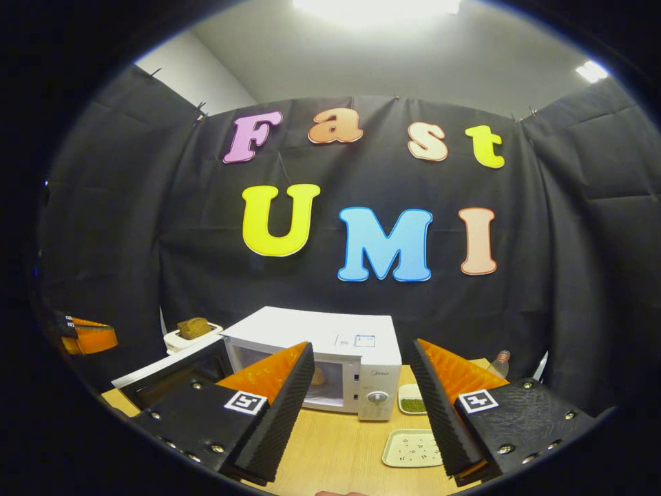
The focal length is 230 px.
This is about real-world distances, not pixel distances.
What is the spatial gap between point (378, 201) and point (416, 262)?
354mm

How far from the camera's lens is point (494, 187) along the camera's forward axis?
90.5 centimetres

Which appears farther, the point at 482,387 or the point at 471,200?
the point at 471,200

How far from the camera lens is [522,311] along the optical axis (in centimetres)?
79.9

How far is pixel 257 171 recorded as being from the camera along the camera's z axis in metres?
1.018

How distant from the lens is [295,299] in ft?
3.186

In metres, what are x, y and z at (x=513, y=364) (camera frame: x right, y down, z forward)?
(0.987, 0.746, 0.758)

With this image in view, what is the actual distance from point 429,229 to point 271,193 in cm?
75.6

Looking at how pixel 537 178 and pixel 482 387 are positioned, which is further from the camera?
pixel 537 178

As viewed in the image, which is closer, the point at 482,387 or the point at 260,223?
the point at 482,387

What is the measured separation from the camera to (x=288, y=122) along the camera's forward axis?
1.035 metres

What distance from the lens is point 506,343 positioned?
81.5 centimetres

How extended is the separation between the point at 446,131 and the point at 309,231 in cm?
98.6

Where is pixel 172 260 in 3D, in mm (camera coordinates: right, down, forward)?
(-785, 59, 892)

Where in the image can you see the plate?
(412, 448)

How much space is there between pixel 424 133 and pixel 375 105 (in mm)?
340

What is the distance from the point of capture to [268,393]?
0.077 metres

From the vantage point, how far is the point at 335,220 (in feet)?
3.221

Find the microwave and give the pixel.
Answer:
(347, 348)
